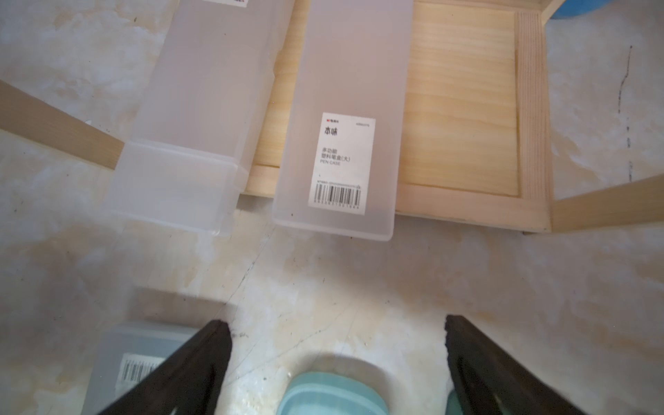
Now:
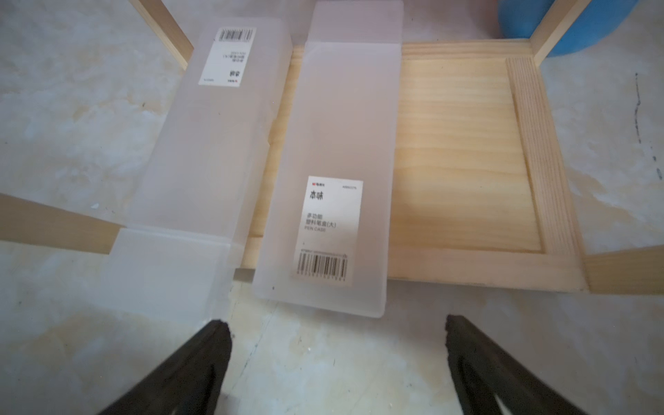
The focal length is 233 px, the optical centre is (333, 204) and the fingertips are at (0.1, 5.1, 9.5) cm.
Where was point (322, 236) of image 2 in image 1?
[337, 169]
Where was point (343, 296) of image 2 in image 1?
[356, 222]
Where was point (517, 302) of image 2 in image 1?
[488, 240]
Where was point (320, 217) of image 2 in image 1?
[335, 151]
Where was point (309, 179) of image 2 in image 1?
[324, 115]
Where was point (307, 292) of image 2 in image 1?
[322, 218]
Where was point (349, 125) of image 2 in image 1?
[365, 64]
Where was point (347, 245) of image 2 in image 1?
[360, 178]
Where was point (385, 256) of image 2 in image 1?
[394, 190]
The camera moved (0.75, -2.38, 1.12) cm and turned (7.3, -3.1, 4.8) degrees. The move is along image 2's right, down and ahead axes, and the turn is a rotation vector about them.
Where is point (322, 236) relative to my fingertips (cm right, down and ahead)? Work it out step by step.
Match in image 1: (337, 169)
Lens distortion: small, but non-square pixels can throw off triangulation
Depth ~ 13.4 cm
Right of the camera = (x - centre x) * depth / focal length = (322 - 333) * 13.4 / 233 = -0.6 cm
Down from the camera = (y - centre y) * depth / focal length = (236 - 204) * 13.4 / 233 = 1.8 cm
Offset = (right, down, depth) - fingertips = (-0.6, 1.8, 13.4) - (0.1, 5.1, 9.5) = (-0.7, -3.3, 3.9) cm
Between the fingers? no
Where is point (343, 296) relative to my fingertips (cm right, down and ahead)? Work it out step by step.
Match in image 1: (356, 222)
Lens distortion: small, but non-square pixels can throw off triangulation
Depth ~ 12.3 cm
Right of the camera ~ 0.6 cm
Down from the camera ~ 4.5 cm
Offset = (right, down, depth) - fingertips = (0.6, 4.5, 12.3) - (0.1, 5.1, 9.5) = (0.5, -0.6, 2.8) cm
Between the fingers? no
